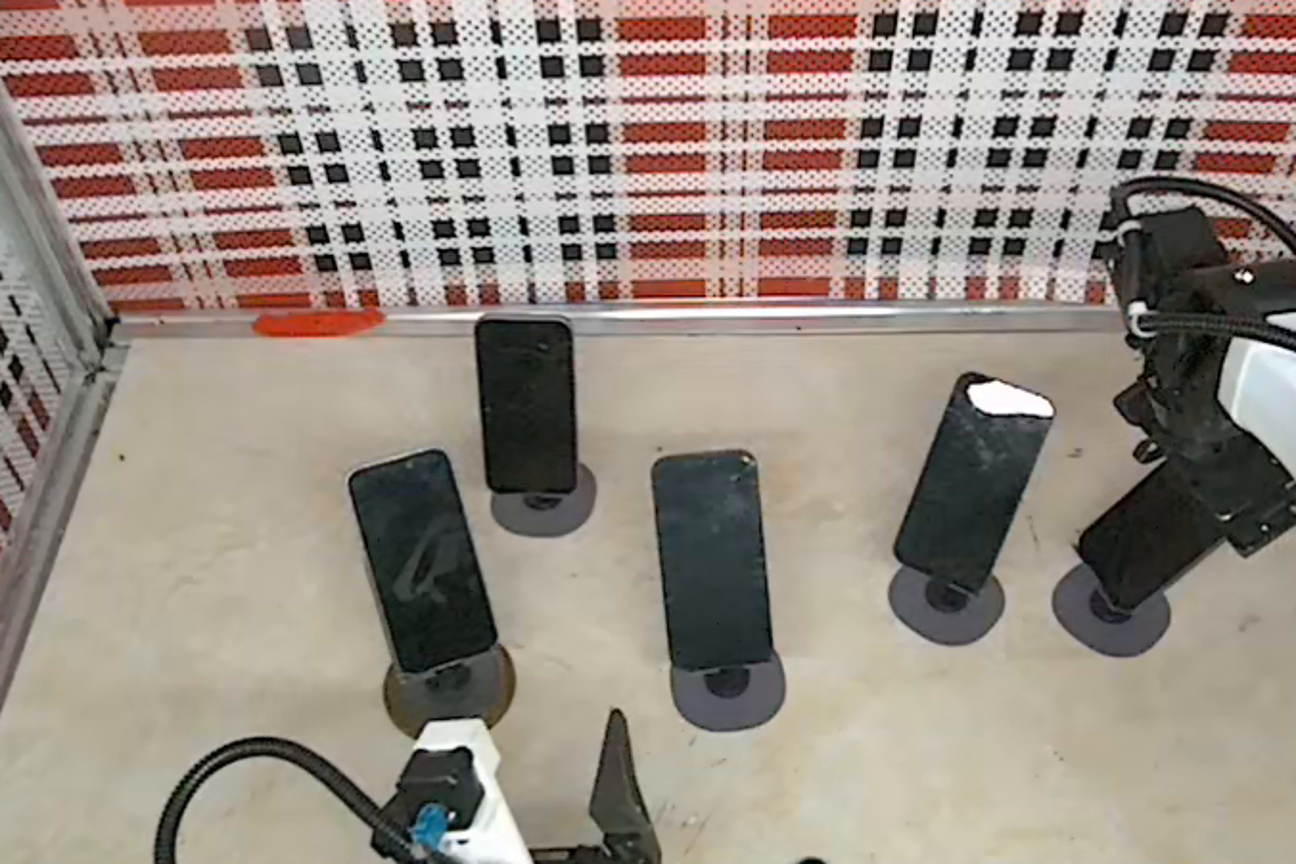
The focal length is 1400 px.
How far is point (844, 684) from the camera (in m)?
1.01
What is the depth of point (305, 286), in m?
1.26
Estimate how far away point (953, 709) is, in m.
1.00
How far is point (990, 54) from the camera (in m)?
1.09
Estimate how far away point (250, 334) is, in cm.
125.7
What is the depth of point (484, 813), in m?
0.66
